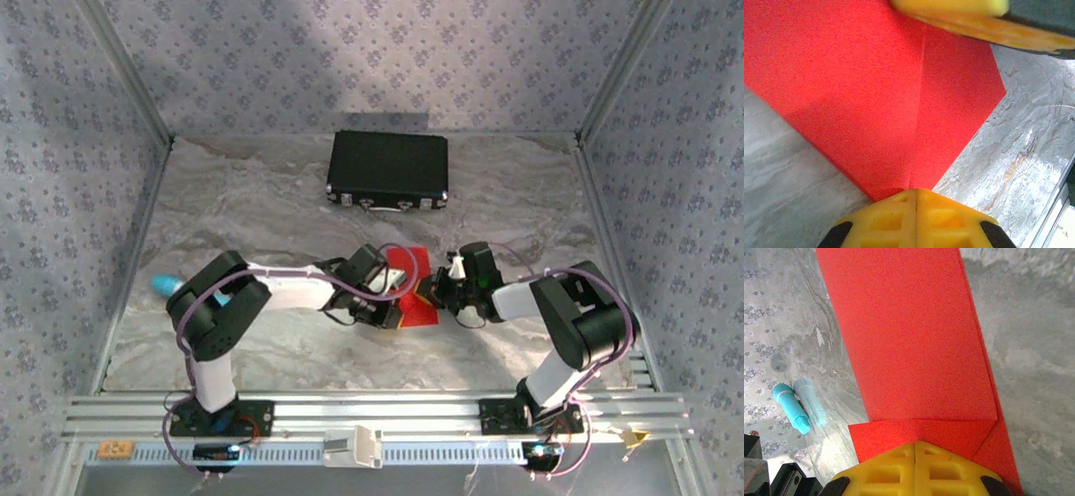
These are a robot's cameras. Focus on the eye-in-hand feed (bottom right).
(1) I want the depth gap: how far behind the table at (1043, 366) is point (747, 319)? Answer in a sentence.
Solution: With the table at (1043, 366) set to zero depth, point (747, 319) sits at 58.1 centimeters.
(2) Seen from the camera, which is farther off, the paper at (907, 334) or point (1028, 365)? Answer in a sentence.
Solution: Between the paper at (907, 334) and point (1028, 365), the object deeper in the scene is the paper at (907, 334).
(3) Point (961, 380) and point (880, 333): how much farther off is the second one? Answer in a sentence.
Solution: Along the optical axis, point (880, 333) is offset behind point (961, 380) by 3.2 centimeters.
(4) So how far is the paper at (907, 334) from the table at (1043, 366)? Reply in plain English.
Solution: Straight-line distance, the paper at (907, 334) to the table at (1043, 366): 4.9 centimeters.
